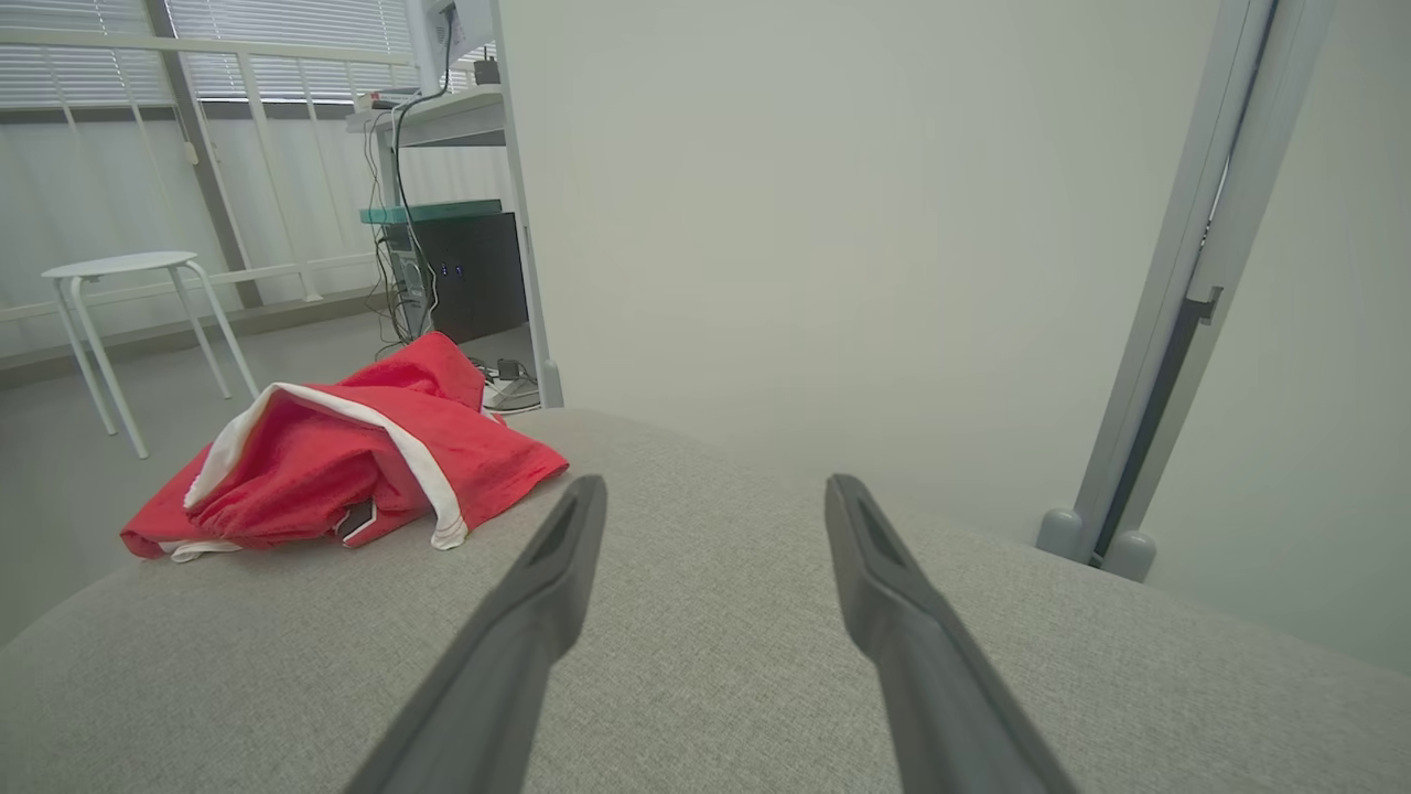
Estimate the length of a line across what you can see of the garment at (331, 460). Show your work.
Real span ≈ 11.2 cm
Edges: (307, 385), (359, 546)
Span in pixels = √((359 − 307)² + (546 − 385)²) = 169 px
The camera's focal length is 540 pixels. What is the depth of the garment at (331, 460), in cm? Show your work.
Distance = focal length × real span ÷ span in pixels = 540 × 11.2 ÷ 169 = 35.8 cm
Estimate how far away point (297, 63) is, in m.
2.226
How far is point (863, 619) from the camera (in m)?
0.084
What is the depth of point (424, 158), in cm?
230.7
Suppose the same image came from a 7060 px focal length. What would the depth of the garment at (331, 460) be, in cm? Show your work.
Distance = focal length × real span ÷ span in pixels = 7060 × 11.2 ÷ 169 = 467.9 cm
